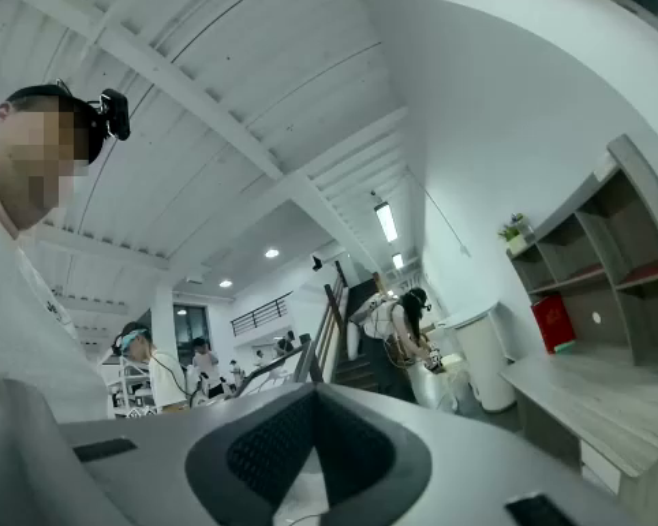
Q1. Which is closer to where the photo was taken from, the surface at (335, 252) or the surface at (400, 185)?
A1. surface at (400, 185)

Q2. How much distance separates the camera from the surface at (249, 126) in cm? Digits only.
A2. 143

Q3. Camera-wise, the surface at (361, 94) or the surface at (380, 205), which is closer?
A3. surface at (361, 94)

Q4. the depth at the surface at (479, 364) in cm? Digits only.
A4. 126

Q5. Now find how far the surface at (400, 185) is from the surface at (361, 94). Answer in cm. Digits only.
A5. 152

